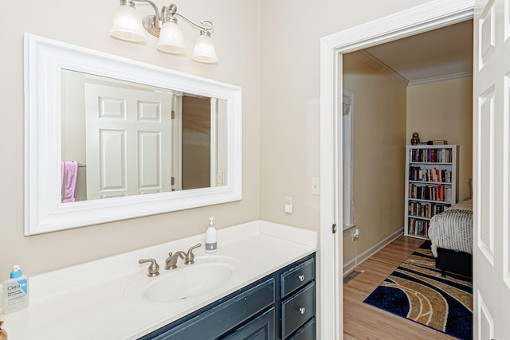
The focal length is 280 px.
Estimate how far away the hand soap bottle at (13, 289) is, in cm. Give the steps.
Edge pixels: (15, 265), (15, 311)
Physical size ≈ 17.5 cm
Size in pixels = 311 - 265 = 46 px
Depth = focal length · physical size / size in pixels = 280 · 17.5 / 46 = 106.5 cm
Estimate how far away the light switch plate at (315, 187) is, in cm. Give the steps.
Edge pixels: (315, 177), (315, 195)
Physical size ≈ 11.8 cm
Size in pixels = 195 - 177 = 18 px
Depth = focal length · physical size / size in pixels = 280 · 11.8 / 18 = 183.6 cm
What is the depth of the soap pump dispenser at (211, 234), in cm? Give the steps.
Edge pixels: (211, 217), (211, 252)
Physical size ≈ 21.6 cm
Size in pixels = 252 - 217 = 35 px
Depth = focal length · physical size / size in pixels = 280 · 21.6 / 35 = 172.8 cm
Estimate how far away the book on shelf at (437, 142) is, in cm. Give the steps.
Edge pixels: (426, 142), (447, 142)
Physical size ≈ 35.6 cm
Size in pixels = 447 - 426 = 21 px
Depth = focal length · physical size / size in pixels = 280 · 35.6 / 21 = 474.7 cm
